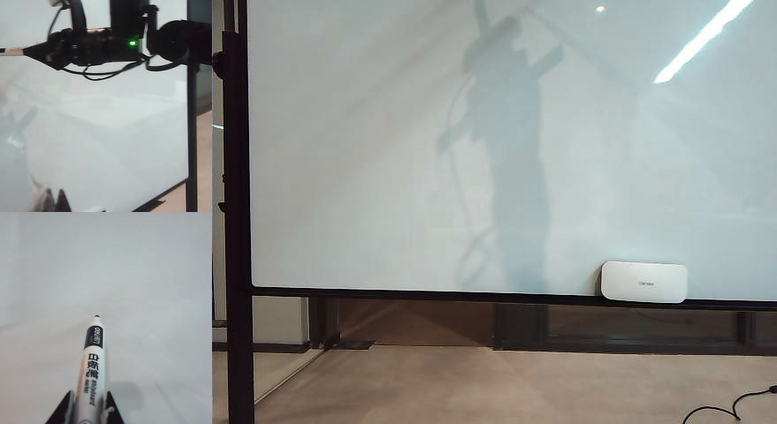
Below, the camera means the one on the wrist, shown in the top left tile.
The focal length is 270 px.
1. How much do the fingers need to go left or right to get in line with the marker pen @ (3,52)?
left: 13.4 centimetres
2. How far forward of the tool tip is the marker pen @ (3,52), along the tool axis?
about 40.2 centimetres
